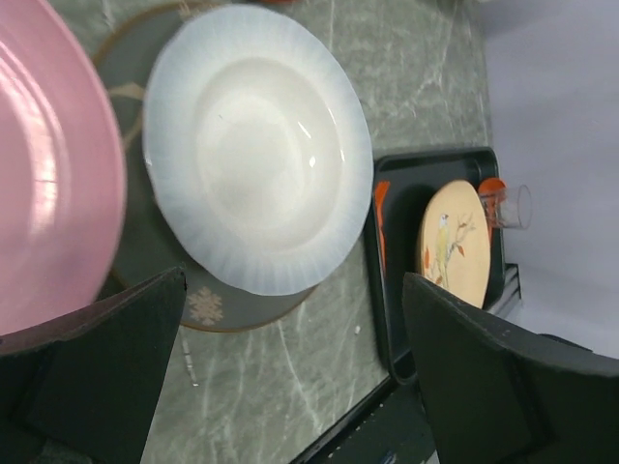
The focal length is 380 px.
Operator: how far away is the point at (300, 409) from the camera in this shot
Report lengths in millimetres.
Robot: 323 millimetres.
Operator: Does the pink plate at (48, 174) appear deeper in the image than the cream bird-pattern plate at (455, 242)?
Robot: No.
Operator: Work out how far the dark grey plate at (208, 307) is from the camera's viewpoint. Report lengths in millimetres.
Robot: 241 millimetres.
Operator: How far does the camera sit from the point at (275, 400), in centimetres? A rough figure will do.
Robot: 30 centimetres.
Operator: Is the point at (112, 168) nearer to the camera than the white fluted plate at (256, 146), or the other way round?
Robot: The point at (112, 168).
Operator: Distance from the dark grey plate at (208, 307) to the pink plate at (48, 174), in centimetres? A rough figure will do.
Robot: 12 centimetres.
